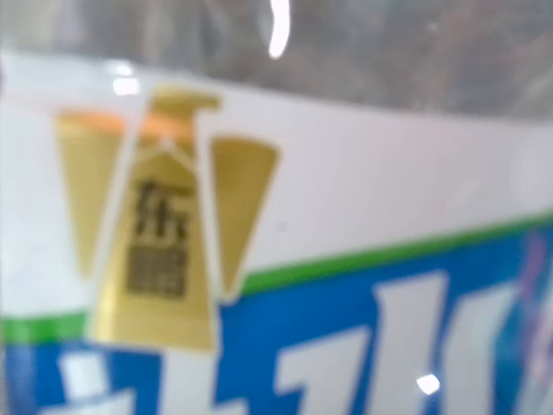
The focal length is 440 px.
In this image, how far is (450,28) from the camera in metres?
0.088

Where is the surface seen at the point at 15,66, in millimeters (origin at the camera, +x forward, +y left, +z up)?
(84, 52, 26)

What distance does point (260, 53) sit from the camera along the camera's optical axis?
8.7 cm

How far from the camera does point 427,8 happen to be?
87mm

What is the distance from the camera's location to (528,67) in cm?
9.1

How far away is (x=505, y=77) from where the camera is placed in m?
0.091

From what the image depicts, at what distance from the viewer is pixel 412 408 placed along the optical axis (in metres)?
0.076

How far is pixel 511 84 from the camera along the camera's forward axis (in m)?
0.091

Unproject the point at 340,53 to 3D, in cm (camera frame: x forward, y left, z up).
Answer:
(8.8, -1.2, 2.9)

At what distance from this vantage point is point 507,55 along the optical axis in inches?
3.55

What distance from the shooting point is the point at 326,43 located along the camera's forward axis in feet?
0.287
